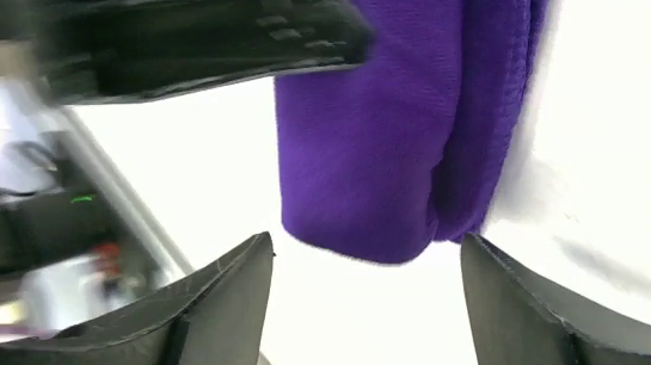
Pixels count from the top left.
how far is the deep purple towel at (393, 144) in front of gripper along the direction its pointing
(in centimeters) 2.4 cm
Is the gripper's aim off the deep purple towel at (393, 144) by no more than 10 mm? no
